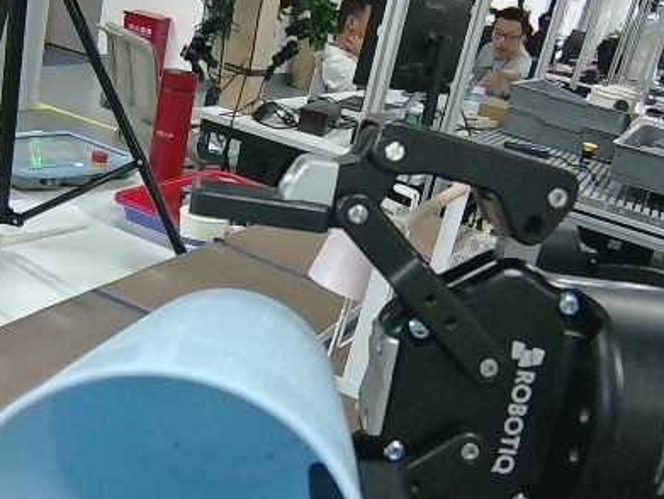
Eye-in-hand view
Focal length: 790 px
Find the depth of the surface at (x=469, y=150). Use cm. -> 20.0 cm.
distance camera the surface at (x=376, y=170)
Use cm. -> 19.9 cm.
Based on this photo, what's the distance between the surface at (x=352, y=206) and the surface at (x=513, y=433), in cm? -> 7.6 cm.
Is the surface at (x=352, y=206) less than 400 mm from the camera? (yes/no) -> Yes.
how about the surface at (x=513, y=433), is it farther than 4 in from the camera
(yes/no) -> Yes.
